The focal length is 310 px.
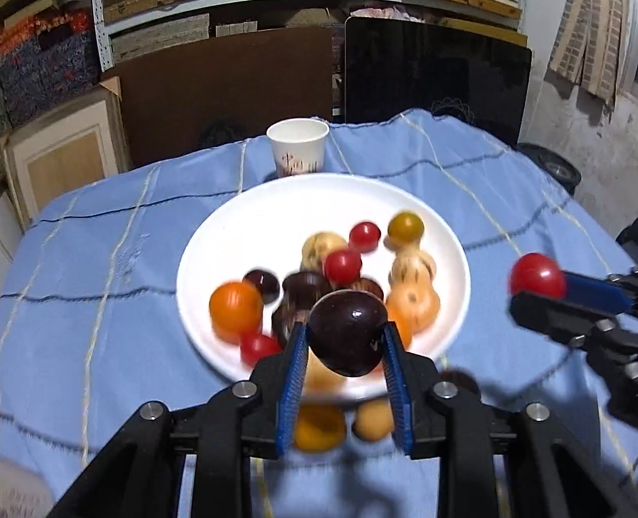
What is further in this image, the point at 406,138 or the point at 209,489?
the point at 406,138

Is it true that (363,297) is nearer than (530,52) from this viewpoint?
Yes

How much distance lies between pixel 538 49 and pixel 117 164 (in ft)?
6.44

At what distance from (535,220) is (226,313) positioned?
1.227ft

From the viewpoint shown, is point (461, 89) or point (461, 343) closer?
point (461, 343)

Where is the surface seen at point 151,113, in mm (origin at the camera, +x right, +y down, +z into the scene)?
(-636, -535, 943)

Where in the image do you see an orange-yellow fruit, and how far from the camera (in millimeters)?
[320, 428], 167 millimeters

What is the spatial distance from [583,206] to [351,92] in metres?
1.26

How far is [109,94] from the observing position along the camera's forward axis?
812 mm

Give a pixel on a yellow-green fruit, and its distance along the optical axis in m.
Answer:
[406,226], 0.284 m

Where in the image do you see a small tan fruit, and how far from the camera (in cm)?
(373, 420), 17.7 cm

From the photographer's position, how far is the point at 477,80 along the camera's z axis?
1073 mm

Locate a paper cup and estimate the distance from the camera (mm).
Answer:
(297, 148), 324 mm

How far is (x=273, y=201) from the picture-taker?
1.111ft

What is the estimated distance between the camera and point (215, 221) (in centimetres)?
30.4

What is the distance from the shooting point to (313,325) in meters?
0.11

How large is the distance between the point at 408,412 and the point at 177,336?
22.7 centimetres

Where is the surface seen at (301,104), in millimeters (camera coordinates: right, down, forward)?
(-78, -603, 1107)

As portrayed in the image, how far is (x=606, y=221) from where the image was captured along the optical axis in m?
1.00

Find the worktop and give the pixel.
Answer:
[70,276]

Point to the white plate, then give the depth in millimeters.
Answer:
(227, 236), 309 millimeters

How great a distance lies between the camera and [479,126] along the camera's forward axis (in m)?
1.23

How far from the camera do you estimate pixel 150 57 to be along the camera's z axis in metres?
0.82
